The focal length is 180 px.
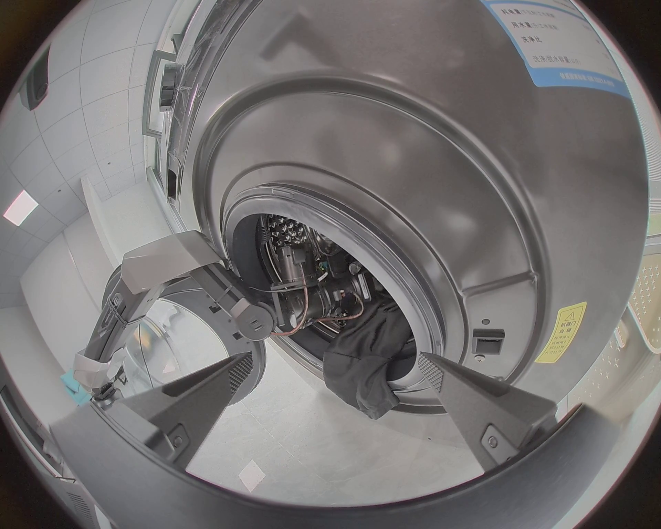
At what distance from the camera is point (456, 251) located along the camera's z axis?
8.0 centimetres

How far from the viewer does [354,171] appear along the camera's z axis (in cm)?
8.7

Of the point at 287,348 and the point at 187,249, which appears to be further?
the point at 287,348

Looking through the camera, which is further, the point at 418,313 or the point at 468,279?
the point at 418,313

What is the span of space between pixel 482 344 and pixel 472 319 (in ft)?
0.089

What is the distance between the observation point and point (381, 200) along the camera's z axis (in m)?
0.089

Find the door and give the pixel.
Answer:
(159,337)

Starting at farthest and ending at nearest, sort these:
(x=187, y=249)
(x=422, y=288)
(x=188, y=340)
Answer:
(x=188, y=340)
(x=187, y=249)
(x=422, y=288)

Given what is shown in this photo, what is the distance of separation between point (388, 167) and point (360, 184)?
0.018m

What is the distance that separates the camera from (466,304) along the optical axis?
0.092 m

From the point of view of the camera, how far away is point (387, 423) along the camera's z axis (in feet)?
1.201

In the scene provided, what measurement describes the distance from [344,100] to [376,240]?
0.248ft

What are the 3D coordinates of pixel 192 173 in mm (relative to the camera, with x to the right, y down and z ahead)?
(-176, -116, 179)

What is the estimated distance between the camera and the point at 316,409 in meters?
0.538

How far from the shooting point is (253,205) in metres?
0.150

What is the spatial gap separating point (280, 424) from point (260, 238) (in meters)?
0.695

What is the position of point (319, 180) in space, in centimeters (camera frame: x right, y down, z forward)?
(-0.6, -5.1, 10.3)

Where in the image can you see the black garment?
(365,358)

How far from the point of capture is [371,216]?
10.0 cm
